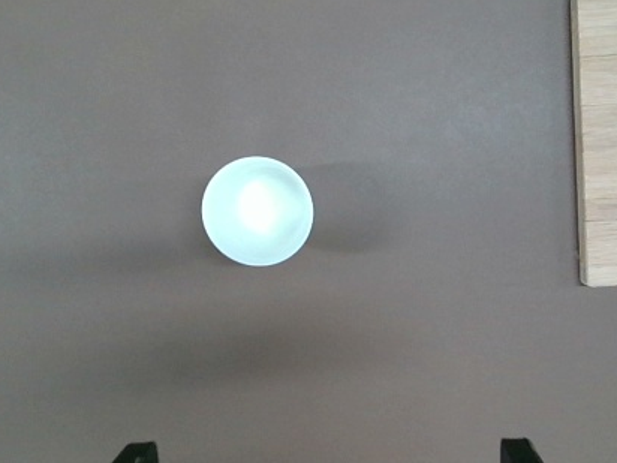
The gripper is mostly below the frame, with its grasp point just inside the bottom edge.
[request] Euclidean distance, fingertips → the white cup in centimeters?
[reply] 29.7
